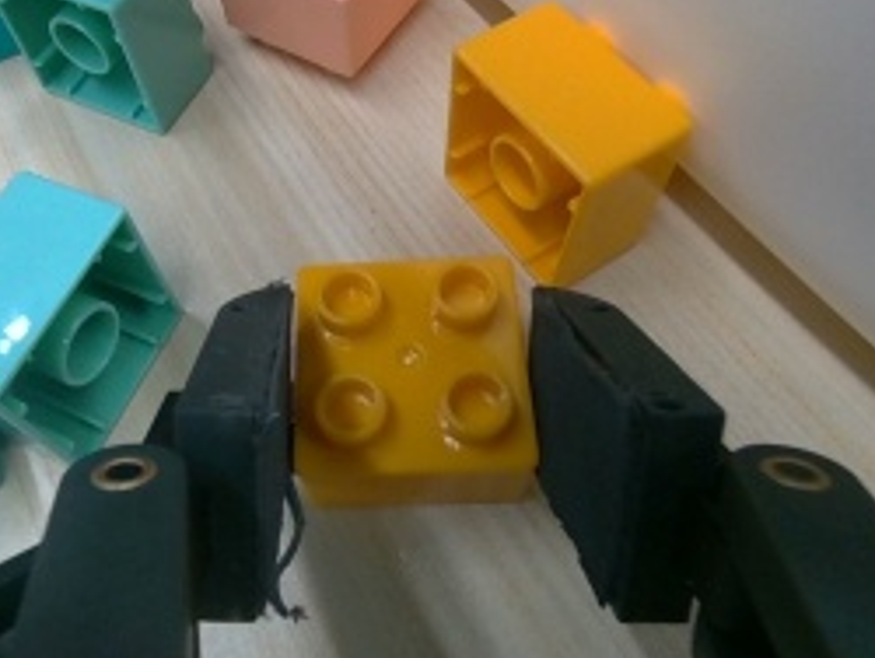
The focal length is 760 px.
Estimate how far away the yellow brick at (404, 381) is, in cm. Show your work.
True size ≈ 2.7 cm
Edges: (300, 385), (528, 378)
Size in pixels = √((528 − 300)² + (385 − 378)²) = 228 px
Depth = focal length × true size / size in pixels = 760 × 2.7 / 228 = 9.0 cm
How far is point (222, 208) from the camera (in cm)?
14.1
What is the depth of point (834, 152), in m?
0.095
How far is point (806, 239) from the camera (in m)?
0.108
